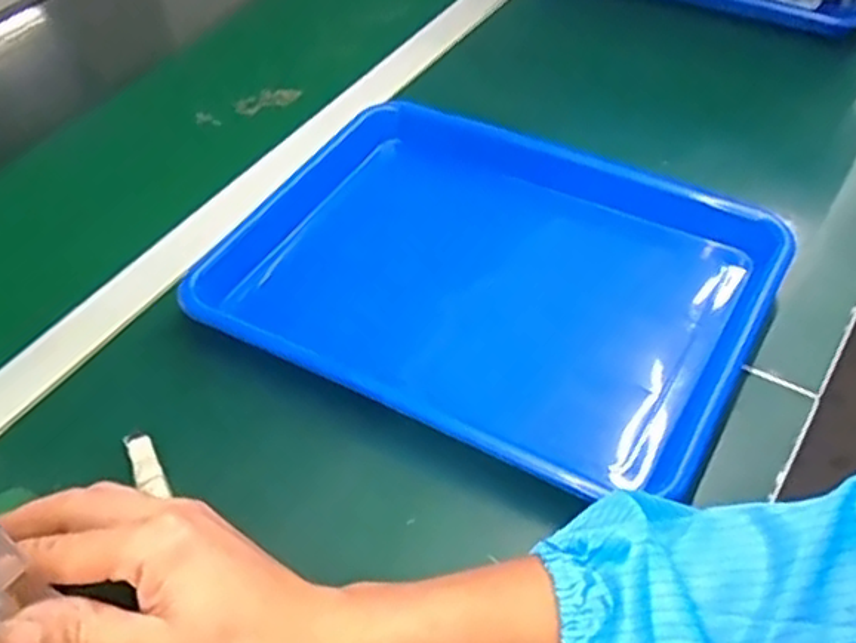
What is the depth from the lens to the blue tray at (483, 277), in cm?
54.9
